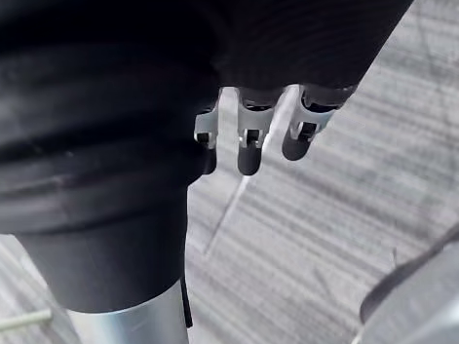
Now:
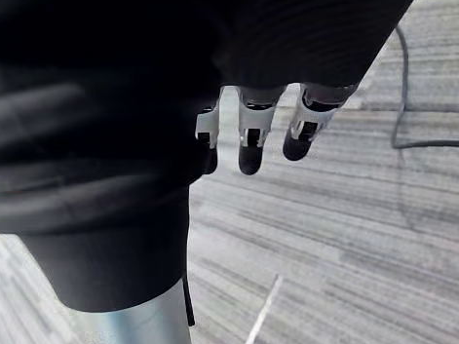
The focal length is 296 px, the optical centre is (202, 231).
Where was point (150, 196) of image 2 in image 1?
on the gripper
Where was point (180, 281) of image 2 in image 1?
on the gripper
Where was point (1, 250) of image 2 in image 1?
out of view
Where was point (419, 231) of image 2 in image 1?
[453, 23]
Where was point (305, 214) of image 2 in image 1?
hidden
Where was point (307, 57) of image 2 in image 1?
on the gripper
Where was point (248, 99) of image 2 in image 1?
on the gripper
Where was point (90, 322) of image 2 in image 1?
on the gripper
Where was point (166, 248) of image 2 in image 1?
on the gripper
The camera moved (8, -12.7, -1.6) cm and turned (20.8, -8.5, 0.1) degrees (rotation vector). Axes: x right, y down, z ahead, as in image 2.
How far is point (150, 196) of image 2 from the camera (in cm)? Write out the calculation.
Same point in image 1: it moves with the camera, so can't triangulate
Estimated depth ≈ 5.6 cm
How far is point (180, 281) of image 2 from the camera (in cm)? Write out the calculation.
Same point in image 1: it moves with the camera, so can't triangulate
Estimated depth ≈ 7.0 cm
